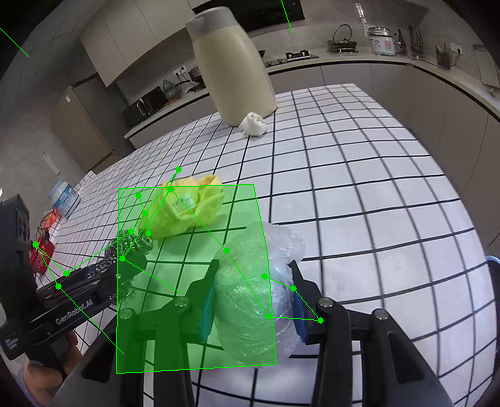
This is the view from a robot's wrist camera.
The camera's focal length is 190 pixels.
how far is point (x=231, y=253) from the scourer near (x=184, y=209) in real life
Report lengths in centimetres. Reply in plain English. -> I get 8.8 centimeters.
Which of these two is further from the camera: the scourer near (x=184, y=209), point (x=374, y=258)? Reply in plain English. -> The scourer near (x=184, y=209) is further away.
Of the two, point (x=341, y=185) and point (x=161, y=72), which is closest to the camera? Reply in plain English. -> Point (x=341, y=185), I think.
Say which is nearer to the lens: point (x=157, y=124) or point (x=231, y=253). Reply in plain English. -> Should be point (x=231, y=253).
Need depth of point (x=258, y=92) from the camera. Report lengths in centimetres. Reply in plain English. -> 31.1 centimeters.
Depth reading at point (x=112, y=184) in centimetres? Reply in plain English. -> Roughly 48.5 centimeters from the viewpoint.
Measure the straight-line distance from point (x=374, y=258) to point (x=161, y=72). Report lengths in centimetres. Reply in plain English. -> The distance is about 253.3 centimeters.
